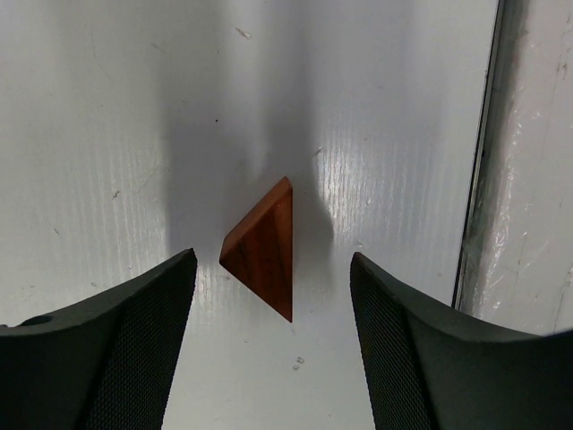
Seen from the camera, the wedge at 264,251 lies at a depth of 14.0 centimeters.
